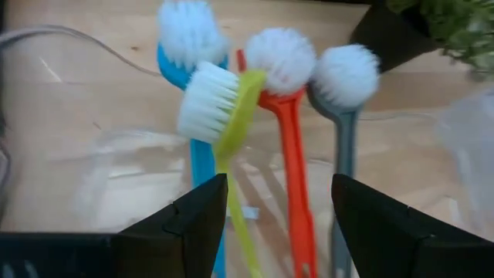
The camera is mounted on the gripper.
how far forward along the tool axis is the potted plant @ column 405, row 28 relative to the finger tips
Along the gripper's pointing direction, the potted plant @ column 405, row 28 lies ahead of the fingertips by 141 millimeters.

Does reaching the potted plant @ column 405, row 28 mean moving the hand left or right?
The potted plant @ column 405, row 28 is positioned to the gripper's right.

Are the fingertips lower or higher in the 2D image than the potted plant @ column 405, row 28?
The fingertips are lower in the 2D image.

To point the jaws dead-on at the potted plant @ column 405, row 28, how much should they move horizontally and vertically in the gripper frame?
To center the potted plant @ column 405, row 28 on the tool axis, the gripper moves 126 millimeters to the right and 75 millimeters up.

